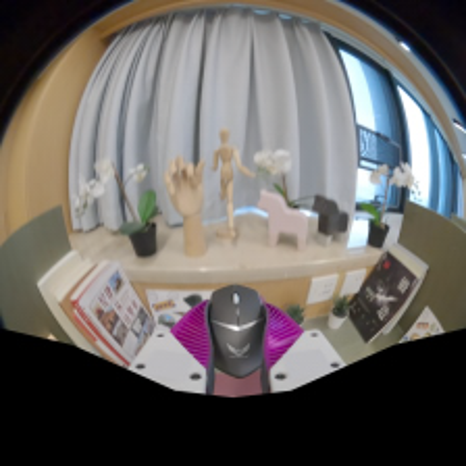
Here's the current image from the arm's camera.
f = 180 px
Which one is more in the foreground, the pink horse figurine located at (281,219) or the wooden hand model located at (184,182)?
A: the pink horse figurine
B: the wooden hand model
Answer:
B
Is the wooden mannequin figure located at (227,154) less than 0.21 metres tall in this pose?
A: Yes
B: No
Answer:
B
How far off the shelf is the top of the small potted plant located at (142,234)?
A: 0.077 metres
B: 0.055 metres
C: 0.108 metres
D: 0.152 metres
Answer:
D
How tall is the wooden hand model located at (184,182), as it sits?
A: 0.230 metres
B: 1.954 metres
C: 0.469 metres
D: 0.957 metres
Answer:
A
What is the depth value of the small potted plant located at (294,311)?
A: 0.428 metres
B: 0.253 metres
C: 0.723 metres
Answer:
A
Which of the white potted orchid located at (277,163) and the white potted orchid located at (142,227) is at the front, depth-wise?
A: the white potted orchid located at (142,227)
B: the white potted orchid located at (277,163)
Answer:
A
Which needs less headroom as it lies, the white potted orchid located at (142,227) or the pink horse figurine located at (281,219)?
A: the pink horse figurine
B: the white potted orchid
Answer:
A
